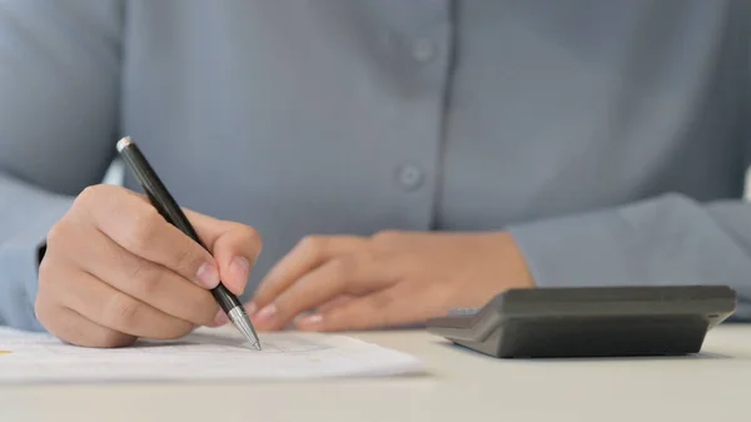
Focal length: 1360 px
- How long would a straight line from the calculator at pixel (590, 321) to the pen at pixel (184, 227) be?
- 21.4 cm
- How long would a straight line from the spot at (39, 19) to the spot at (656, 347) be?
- 58.4 cm
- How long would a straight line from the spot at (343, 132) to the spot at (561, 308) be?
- 45.8 cm
